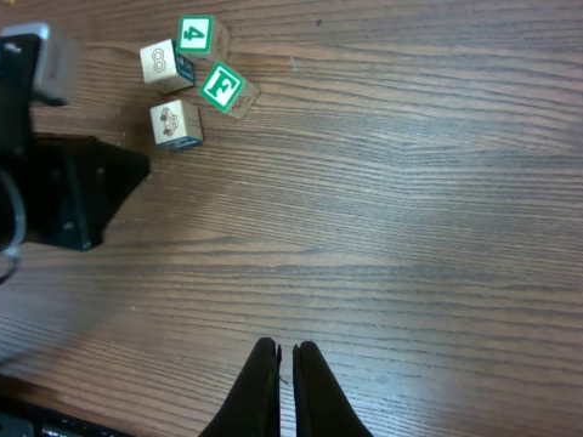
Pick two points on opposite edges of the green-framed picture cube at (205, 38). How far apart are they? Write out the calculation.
Physical span: about 4.1 cm
Edge pixels: (177, 38), (228, 38)
Span in the image = 228 - 177 = 51 px
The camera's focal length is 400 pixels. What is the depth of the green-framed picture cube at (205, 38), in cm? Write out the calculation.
Distance = focal length * physical span / span in the image = 400 * 4.1 / 51 = 32.2 cm
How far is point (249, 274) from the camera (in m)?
0.335
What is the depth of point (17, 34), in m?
0.218
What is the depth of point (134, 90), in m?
0.359
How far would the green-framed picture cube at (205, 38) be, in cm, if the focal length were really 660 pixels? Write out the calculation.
Distance = focal length * physical span / span in the image = 660 * 4.1 / 51 = 53.1 cm
